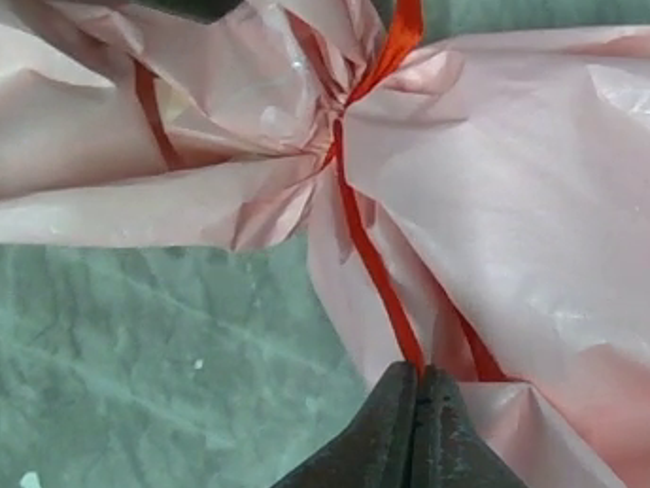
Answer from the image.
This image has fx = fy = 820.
The distance from the camera to the surface at 569,384 comes out to 15.7 centimeters.
The z-distance from the camera to the surface at 513,235 is 16.1 centimeters.
Measured in 3D, the distance from the surface at 444,481 to the surface at 135,19 is 13.1 centimeters.
The distance from the camera to the surface at 503,80 is 16.3 centimeters.
From the lens, the surface at 135,19 is about 18.3 centimeters away.
